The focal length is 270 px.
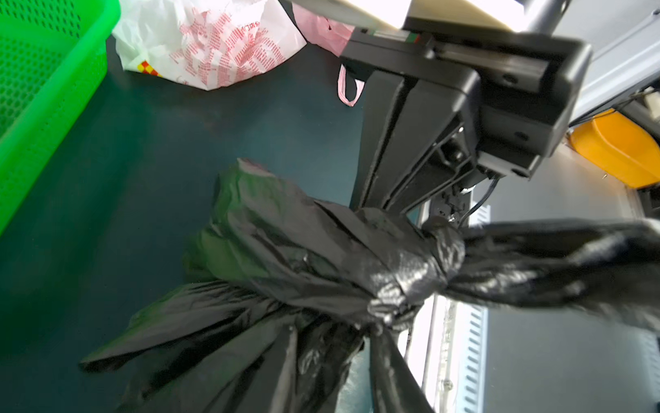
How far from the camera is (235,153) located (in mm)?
375

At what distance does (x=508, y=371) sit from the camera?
1.293 ft

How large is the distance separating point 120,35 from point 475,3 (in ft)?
1.317

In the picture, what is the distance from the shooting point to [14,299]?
0.834ft

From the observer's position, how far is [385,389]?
0.221ft

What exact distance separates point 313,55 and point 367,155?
441mm

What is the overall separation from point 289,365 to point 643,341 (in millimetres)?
765

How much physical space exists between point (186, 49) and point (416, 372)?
47.1 cm

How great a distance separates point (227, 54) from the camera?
345 millimetres

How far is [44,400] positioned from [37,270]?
0.104 m

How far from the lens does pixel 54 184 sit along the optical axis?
0.963 feet

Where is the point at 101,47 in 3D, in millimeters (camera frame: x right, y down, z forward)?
(-259, -169, 306)

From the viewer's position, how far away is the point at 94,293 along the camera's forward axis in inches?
10.82

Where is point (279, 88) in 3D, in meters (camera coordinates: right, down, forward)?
(-0.083, -0.183, 0.445)

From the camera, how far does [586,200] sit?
627 millimetres

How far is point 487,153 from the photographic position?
0.449 ft

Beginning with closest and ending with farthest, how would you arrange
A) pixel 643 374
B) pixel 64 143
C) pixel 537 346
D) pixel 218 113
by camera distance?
pixel 64 143 → pixel 218 113 → pixel 537 346 → pixel 643 374

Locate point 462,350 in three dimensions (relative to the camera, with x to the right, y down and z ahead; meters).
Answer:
(0.181, 0.182, 0.382)

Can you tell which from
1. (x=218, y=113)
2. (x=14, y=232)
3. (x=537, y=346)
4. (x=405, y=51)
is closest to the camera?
(x=405, y=51)

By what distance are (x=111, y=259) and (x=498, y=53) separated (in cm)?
35.9

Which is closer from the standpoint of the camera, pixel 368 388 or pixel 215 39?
pixel 368 388

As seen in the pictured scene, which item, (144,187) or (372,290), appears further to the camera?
(144,187)
